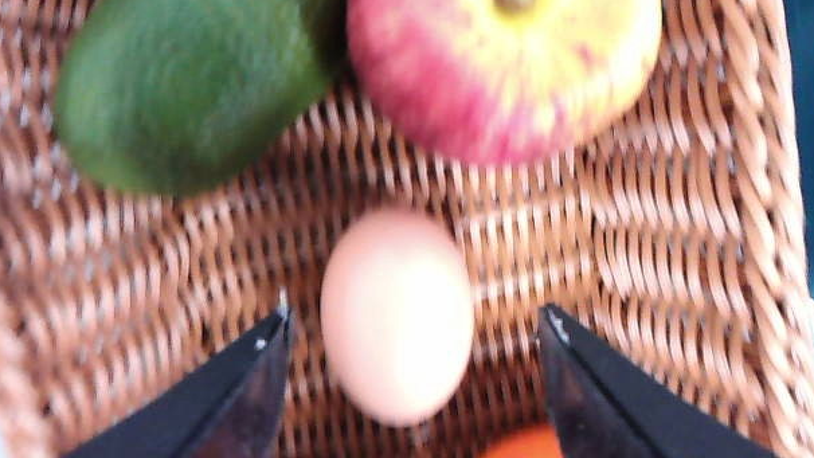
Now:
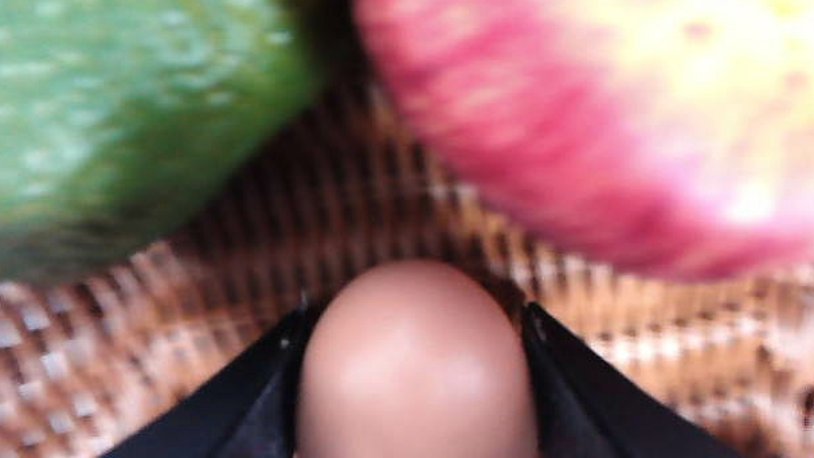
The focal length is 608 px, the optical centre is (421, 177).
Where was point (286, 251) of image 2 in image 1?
[291, 218]
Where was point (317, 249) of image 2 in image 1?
[312, 216]
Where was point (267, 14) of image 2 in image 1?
[303, 47]
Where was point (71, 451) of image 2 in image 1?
[140, 353]
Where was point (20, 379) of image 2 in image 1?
[116, 288]
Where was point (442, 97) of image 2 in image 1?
[388, 71]
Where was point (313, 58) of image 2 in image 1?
[322, 74]
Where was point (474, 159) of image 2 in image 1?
[403, 100]
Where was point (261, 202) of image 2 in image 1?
[275, 183]
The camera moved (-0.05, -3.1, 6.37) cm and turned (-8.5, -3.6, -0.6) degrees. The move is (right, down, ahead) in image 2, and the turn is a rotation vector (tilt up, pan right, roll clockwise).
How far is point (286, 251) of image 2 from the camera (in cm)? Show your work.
Same point in image 1: (291, 218)
Lens distortion: small
Without the rotation = (291, 218) rotated by (8.5, 3.6, 0.6) degrees = (330, 126)
Disparity in y = 126 - 251 = -125 px
Pixels from centre = 126 - 177 = -51 px
Depth = (focal length * move down - pixels from centre * move ahead) / disparity = (608 * (-3.1) - (-51) * 6.37) / (-125) = (-1884.8 - (-324.87)) / (-125) = -1559.93 / (-125) = 12.5 cm
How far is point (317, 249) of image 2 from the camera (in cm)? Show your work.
Same point in image 1: (312, 216)
Lens distortion: small
Without the rotation = (312, 216) rotated by (8.5, 3.6, 0.6) degrees = (351, 125)
Disparity in y = 125 - 249 = -124 px
Pixels from centre = 125 - 177 = -52 px
Depth = (focal length * move down - pixels from centre * move ahead) / disparity = (608 * (-3.1) - (-52) * 6.37) / (-124) = (-1884.8 - (-331.24)) / (-124) = -1553.56 / (-124) = 12.5 cm
